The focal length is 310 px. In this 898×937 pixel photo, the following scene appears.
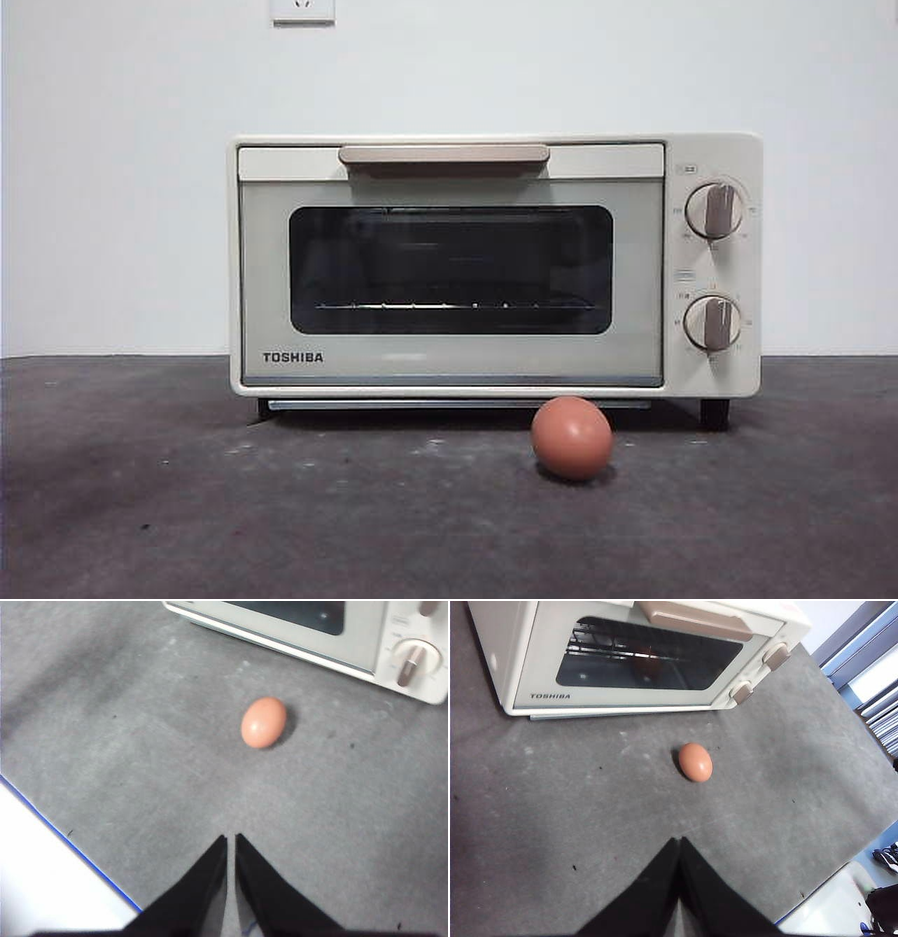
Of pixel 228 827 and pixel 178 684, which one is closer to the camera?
pixel 228 827

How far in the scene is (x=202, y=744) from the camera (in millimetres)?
374

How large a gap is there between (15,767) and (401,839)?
47.6 centimetres

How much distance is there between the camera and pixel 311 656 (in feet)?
1.125

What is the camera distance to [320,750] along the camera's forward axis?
33.3cm

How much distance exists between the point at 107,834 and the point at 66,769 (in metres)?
0.117

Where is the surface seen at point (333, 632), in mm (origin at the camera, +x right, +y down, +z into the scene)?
(97, -128, 297)

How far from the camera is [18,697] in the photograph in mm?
492

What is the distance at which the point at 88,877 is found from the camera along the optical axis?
1.126ft

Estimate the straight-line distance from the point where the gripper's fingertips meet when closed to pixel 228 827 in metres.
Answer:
0.205

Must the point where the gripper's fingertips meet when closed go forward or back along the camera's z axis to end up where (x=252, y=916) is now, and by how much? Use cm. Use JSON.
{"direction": "back", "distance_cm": 4.2}

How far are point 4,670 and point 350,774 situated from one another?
0.570 m

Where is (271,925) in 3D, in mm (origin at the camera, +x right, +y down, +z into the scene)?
(9, 33, 67)

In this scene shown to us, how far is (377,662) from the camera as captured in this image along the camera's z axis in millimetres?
290

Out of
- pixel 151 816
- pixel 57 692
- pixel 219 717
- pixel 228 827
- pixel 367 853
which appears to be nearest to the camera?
pixel 367 853

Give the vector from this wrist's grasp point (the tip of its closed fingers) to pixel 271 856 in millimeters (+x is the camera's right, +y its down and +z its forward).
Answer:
(40, 55, 181)

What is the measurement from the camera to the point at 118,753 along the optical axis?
400 millimetres

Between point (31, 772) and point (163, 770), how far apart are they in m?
0.192

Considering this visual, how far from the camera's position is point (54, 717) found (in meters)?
0.454

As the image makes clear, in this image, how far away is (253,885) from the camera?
0.083 m

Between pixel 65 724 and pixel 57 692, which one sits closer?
pixel 65 724

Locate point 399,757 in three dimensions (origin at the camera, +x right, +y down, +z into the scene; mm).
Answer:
(165, -10, 309)

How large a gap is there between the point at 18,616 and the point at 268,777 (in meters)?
0.580

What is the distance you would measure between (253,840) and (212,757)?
107 mm

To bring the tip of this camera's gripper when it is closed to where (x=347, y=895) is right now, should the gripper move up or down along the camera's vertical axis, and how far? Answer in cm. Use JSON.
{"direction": "down", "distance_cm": 8.1}

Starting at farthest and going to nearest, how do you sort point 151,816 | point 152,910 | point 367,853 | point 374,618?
point 151,816, point 367,853, point 374,618, point 152,910

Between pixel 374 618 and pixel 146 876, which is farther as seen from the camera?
pixel 146 876
